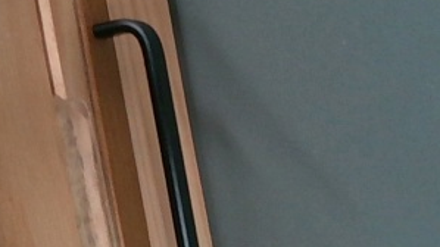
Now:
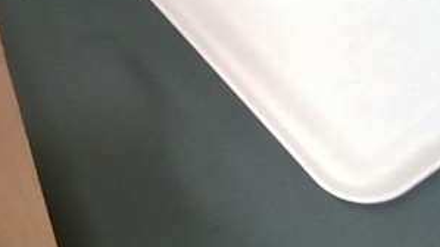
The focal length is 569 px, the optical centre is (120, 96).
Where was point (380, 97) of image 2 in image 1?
out of view
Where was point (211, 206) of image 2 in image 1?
out of view
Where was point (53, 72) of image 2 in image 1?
[304, 20]
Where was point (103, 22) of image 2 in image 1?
out of view
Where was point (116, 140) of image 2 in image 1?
[379, 98]
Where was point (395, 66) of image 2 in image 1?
out of view
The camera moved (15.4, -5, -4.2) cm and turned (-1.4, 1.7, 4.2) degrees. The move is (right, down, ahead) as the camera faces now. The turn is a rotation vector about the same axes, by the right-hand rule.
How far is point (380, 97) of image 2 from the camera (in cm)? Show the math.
In image 1: out of view, so can't triangulate
Depth by eye ≈ 32.5 cm
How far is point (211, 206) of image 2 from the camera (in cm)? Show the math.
In image 1: out of view, so can't triangulate
Depth by eye ≈ 37.8 cm
